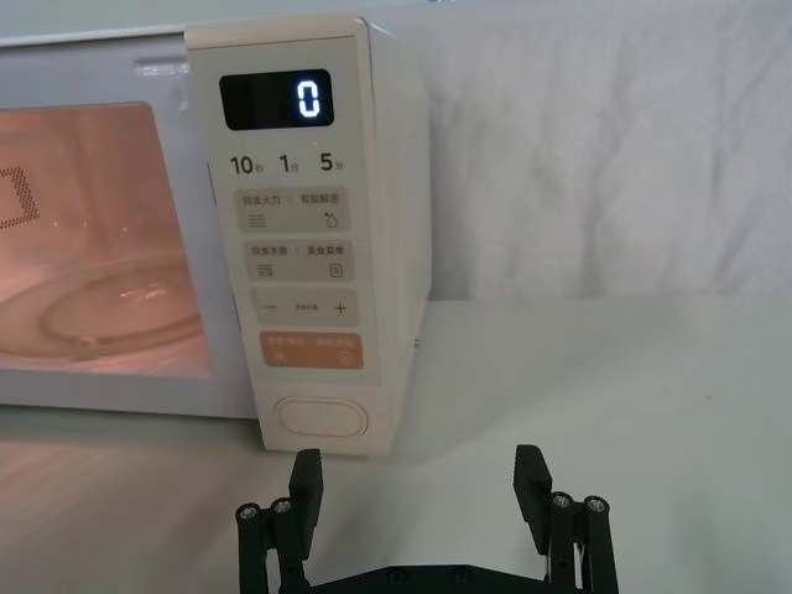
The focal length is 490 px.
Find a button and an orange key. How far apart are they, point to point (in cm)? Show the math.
Button: pixel (319, 420), depth ≈ 28.9 cm
Orange key: pixel (312, 353), depth ≈ 27.0 cm
Difference across the image ≈ 4.2 cm
Depth difference = 28.9 - 27.0 = 1.9 cm
Total distance = sqrt(difference across the image^2 + depth difference^2) = sqrt(4.2^2 + 1.9^2) = 4.6 cm
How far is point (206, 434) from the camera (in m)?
0.341
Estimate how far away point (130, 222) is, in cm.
56.8
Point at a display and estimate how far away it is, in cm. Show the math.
Pixel: (279, 100)
Opposite edges: (221, 103), (331, 96)
Apparent size = sqrt((331 - 221)^2 + (103 - 96)^2) = 110 px
True size ≈ 5.2 cm
Depth = focal length * true size / apparent size = 490 * 5.2 / 110 = 23.2 cm
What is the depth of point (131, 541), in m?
0.262
